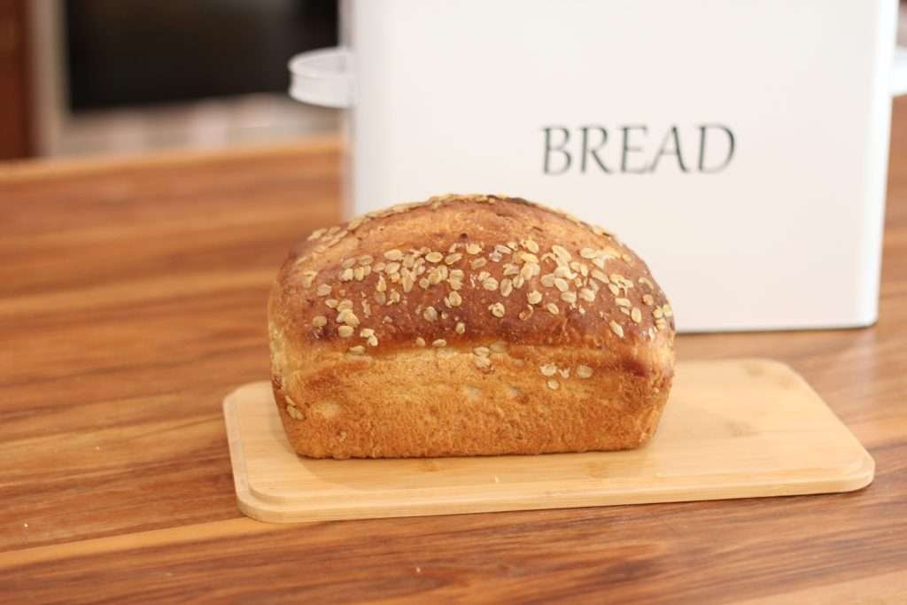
<question>The loaf of bread at (467, 334), the bamboo cutting board: bigger?</question>
<answer>The bamboo cutting board.</answer>
<question>What depth does the camera see the bamboo cutting board at in cm?</question>
<answer>About 105.7 cm.</answer>
<question>Depth of the loaf of bread at (467, 334) from the viewer in cm?</question>
<answer>About 103.9 cm.</answer>
